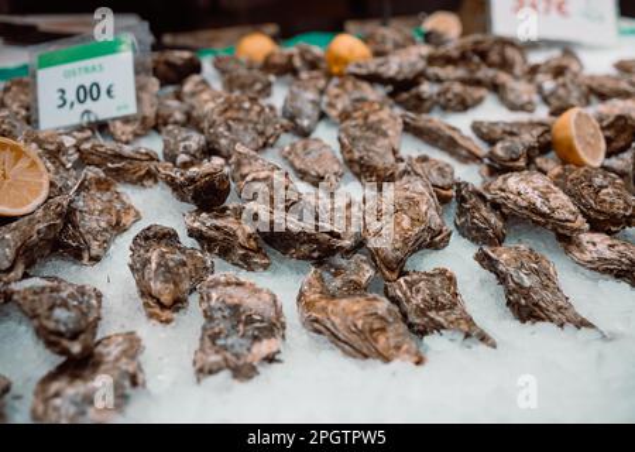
Q: Do you know how wide the cut lemon at pixel [579, 139] is?
A: 5.8 cm or so.
Q: Before I do anything, I need to know how wide the white price tag at pixel [86, 84] is.
A: I'd put it at 9.8 cm.
Q: To pick up the oyster shell at pixel [354, 312], how wide is it across?
A: Around 5.8 cm, I'd say.
Q: What is the longest measurement of the oyster shell at pixel [354, 312]?
A: About 10.3 cm, I think.
Q: Which lies at the greater depth: the oyster shell at pixel [354, 312] or the white price tag at pixel [86, 84]?
A: Probably the white price tag.
Q: How far is the oyster shell at pixel [354, 312] located from the cut lemon at pixel [579, 139]?
A: Around 30.4 cm.
Q: For this image, determine the depth of the cut lemon at pixel [579, 139].
A: The depth is 77.7 cm.
